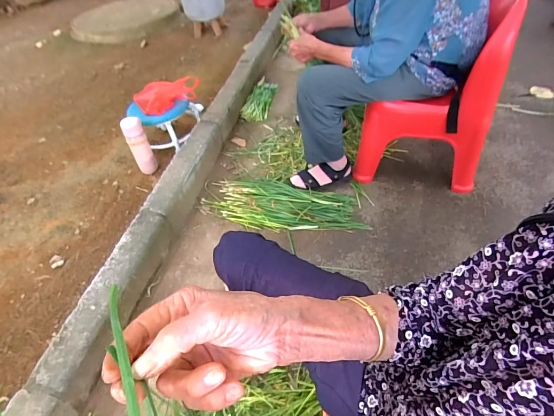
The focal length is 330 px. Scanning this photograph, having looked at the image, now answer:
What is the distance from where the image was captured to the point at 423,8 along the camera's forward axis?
826mm

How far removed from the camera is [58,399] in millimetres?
730

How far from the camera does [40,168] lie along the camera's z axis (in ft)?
5.20

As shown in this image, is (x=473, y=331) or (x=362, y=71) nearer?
(x=473, y=331)

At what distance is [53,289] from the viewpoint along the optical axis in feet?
3.36

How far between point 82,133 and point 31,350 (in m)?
1.25

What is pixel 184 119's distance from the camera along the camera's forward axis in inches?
69.39

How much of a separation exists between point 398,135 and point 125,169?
1154mm

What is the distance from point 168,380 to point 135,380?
2.2 centimetres

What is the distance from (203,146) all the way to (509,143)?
4.138 ft

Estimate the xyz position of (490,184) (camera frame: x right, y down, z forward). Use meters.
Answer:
(0.791, -0.088, 1.218)

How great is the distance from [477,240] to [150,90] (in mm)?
1404

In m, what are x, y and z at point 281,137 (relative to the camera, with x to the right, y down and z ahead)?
(0.021, -0.333, 1.579)

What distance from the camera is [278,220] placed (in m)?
1.18

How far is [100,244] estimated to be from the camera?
115.9 centimetres

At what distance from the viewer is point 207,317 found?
202mm

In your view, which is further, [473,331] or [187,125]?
[187,125]

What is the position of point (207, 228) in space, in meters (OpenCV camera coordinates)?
(-0.253, 0.075, 1.223)

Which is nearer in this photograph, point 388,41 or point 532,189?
point 388,41

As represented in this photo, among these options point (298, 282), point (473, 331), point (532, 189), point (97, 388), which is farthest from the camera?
point (532, 189)

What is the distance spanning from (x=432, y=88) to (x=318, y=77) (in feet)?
1.16

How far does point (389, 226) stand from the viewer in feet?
3.67

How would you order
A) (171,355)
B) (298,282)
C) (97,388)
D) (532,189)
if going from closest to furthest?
(171,355), (298,282), (97,388), (532,189)
